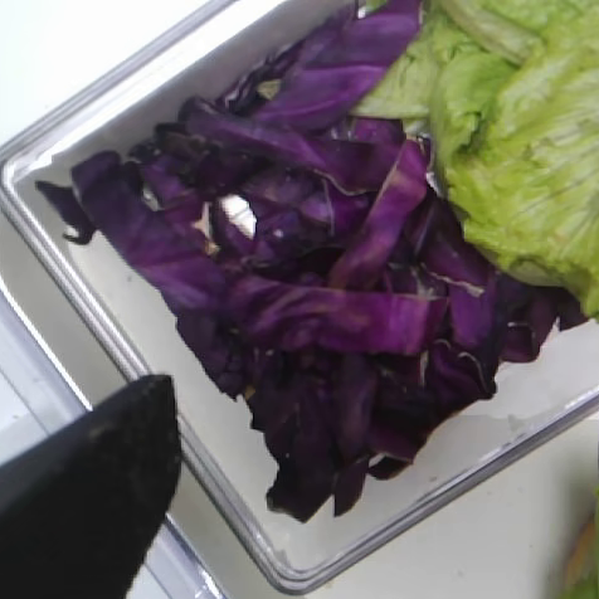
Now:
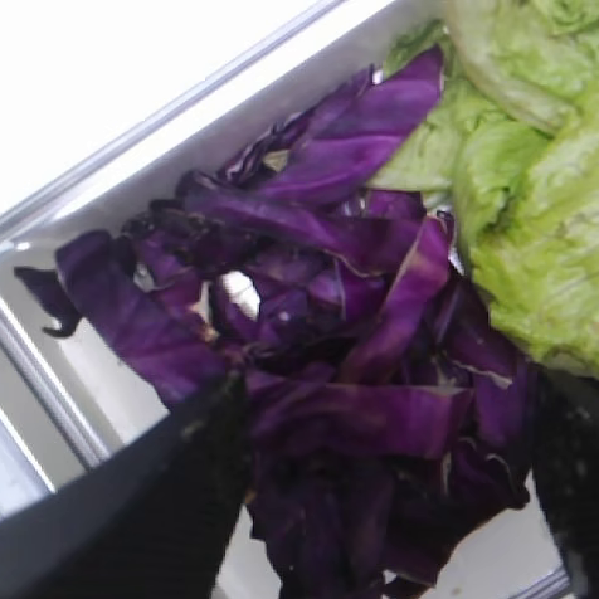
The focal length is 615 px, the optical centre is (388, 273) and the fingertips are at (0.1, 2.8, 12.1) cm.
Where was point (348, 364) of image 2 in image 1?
[335, 272]
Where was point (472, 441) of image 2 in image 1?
[447, 342]
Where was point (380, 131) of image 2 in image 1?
[364, 61]
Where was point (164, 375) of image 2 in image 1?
[171, 283]
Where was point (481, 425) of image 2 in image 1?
[455, 330]
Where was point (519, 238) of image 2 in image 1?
[489, 159]
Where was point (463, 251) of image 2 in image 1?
[440, 172]
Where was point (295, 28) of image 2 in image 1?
out of view
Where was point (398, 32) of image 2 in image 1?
out of view
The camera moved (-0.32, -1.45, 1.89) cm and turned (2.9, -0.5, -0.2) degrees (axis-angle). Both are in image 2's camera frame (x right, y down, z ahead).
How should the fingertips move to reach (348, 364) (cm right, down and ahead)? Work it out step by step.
Match in image 1: (335, 272)
Lens distortion: small
Corrected for the turn = (335, 272) rotated by (-2.9, 0.5, 0.2) degrees = (340, 303)
Disparity in y = 303 - 364 = -61 px
Pixels from centre = 303 - 273 = 30 px
Depth = (focal length * move down - pixels from centre * move ahead) / disparity = (615 * (-1.45) - 30 * 1.89) / (-61) = (-891.75 - 56.7) / (-61) = -948.45 / (-61) = 15.5 cm
Right of the camera = (x - centre x) * depth / focal length = (348 - 388) * 15.5 / 615 = -1.0 cm
Down from the camera = (y - centre y) * depth / focal length = (364 - 273) * 15.5 / 615 = 2.3 cm
From the fingertips = (right, down, depth) - fingertips = (-1.0, 2.3, 15.5) - (0.1, 2.8, 12.1) = (-1.1, -0.5, 3.4) cm
Between the fingers? no
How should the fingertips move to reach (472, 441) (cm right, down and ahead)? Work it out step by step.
Match in image 1: (447, 342)
Lens distortion: small
Corrected for the turn = (447, 342) rotated by (-2.9, 0.5, 0.2) degrees = (453, 374)
Disparity in y = 374 - 441 = -67 px
Pixels from centre = 374 - 273 = 101 px
Depth = (focal length * move down - pixels from centre * move ahead) / disparity = (615 * (-1.45) - 101 * 1.89) / (-67) = (-891.75 - 190.89) / (-67) = -1082.64 / (-67) = 16.2 cm
Right of the camera = (x - centre x) * depth / focal length = (472 - 388) * 16.2 / 615 = 2.2 cm
Down from the camera = (y - centre y) * depth / focal length = (441 - 273) * 16.2 / 615 = 4.4 cm
From the fingertips = (right, down, depth) - fingertips = (2.2, 4.4, 16.2) - (0.1, 2.8, 12.1) = (2.1, 1.6, 4.1) cm
Between the fingers? no
